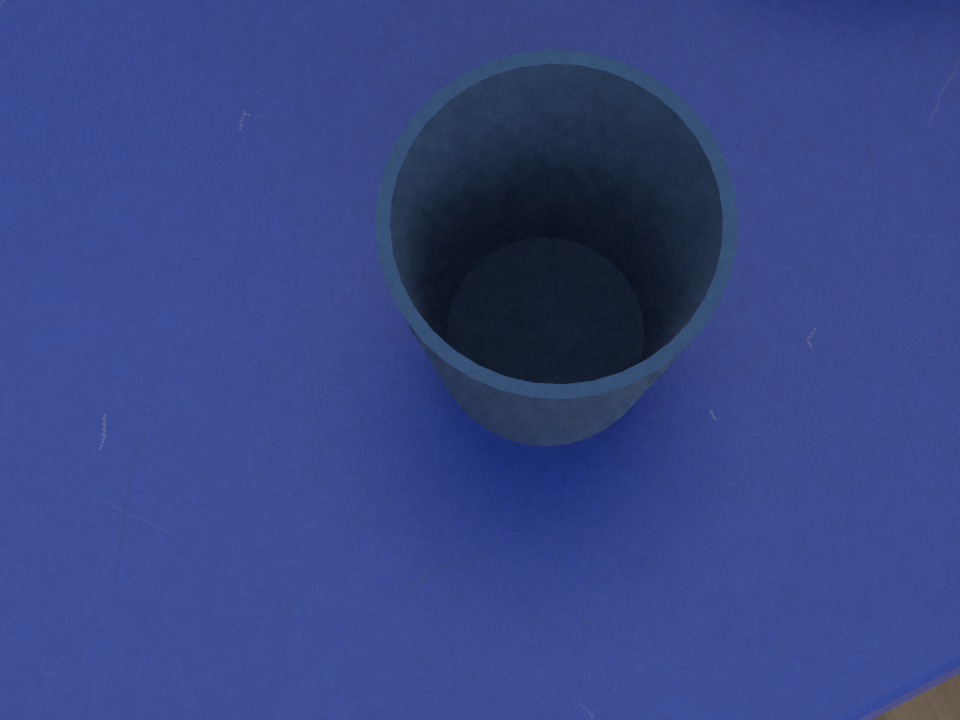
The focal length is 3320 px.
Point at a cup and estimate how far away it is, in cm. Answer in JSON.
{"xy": [554, 238], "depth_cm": 76.1}
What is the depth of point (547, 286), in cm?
75.8
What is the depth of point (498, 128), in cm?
69.8
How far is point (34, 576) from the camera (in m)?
0.75
